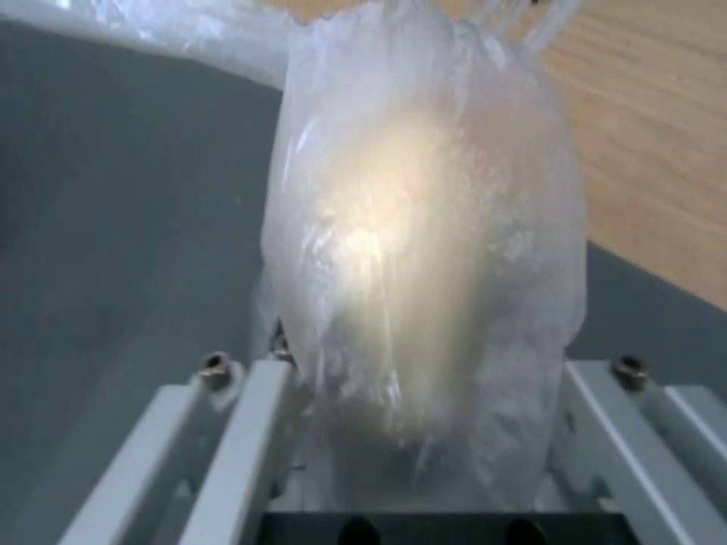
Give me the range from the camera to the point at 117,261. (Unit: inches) It's 5.5 inches away.
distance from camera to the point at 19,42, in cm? Estimated at 16.9 centimeters.
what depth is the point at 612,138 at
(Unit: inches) It's roughly 7.1 inches from the lens.
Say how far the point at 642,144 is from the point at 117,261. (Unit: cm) Close to 23.9 centimeters.
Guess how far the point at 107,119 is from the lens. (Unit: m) Roughly 0.159 meters from the viewpoint.
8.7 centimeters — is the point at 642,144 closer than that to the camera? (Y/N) N
